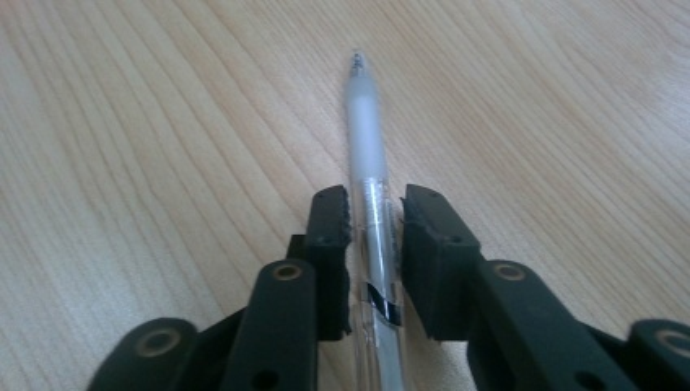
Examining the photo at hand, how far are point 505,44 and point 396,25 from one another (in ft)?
0.142

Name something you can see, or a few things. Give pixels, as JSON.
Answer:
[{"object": "clear pen", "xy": [368, 153]}]

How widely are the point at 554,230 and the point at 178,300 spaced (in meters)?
0.120

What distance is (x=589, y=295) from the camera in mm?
105

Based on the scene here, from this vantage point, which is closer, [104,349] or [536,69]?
[104,349]

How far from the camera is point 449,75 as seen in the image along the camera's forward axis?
13.3 cm

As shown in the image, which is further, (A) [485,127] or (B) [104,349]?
(A) [485,127]

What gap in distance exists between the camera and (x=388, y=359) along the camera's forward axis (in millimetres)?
78

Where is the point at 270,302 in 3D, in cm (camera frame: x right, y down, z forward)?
(-1.3, 1.8, 6.1)

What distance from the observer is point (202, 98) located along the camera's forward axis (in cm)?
13.3

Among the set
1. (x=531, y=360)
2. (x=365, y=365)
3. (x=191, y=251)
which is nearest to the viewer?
(x=531, y=360)

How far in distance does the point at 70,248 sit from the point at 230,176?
0.056 metres

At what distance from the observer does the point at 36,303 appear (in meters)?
0.109

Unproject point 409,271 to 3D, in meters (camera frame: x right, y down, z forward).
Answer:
(0.015, 0.018, 0.085)

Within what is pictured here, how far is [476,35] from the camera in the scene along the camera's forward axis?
13.9 centimetres

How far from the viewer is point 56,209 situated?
0.119 meters

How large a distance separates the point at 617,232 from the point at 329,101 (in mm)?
105

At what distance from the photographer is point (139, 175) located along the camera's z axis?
12.3cm
